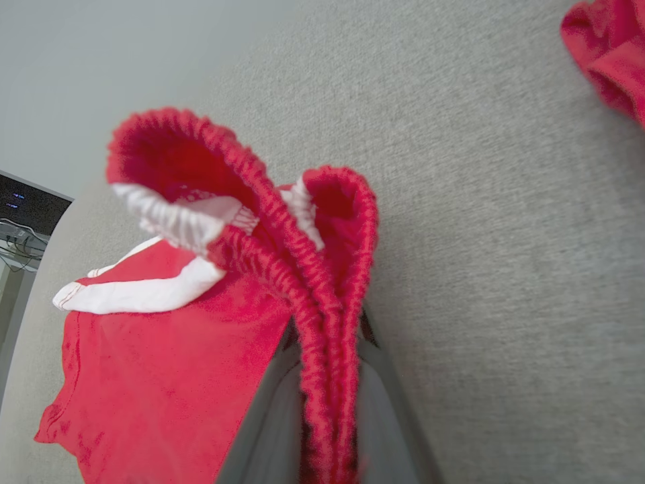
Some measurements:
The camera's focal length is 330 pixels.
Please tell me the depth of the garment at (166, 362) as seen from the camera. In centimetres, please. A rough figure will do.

roughly 17cm

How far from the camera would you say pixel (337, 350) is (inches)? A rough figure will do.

roughly 3in

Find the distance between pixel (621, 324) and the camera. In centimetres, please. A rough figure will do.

roughly 8cm

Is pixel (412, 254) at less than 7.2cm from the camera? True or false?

false

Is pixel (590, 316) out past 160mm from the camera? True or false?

false

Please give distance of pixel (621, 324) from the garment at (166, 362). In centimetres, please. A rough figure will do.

roughly 19cm

